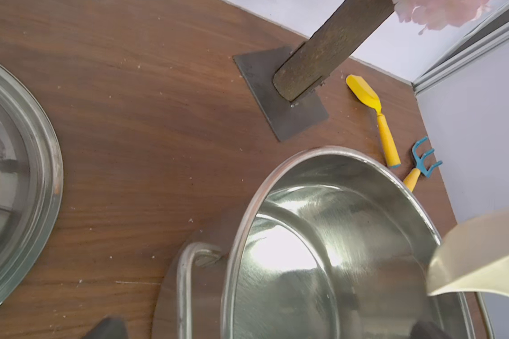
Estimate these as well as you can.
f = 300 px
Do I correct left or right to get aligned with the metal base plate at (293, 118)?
right

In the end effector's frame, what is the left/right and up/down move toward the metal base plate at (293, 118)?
right: 0.049 m; down: 0.104 m

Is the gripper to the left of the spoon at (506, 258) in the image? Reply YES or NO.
YES

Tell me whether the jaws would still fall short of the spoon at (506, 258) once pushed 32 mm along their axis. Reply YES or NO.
YES

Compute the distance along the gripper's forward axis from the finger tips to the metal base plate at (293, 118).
0.407 m

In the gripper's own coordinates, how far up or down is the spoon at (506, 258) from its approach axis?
down: 0.057 m

